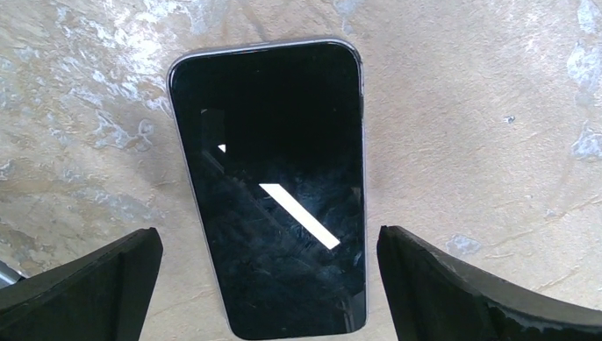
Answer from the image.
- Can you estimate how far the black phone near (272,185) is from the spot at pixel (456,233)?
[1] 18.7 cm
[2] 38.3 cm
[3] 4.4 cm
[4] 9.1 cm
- [4]
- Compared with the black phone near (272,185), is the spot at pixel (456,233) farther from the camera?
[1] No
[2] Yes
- [2]
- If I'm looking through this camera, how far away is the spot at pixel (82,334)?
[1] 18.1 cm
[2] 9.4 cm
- [2]
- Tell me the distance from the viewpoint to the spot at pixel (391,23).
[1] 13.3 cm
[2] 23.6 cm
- [1]
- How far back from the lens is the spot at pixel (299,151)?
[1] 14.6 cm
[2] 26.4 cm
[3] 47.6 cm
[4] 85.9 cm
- [1]
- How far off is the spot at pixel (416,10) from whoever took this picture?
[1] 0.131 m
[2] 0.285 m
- [1]
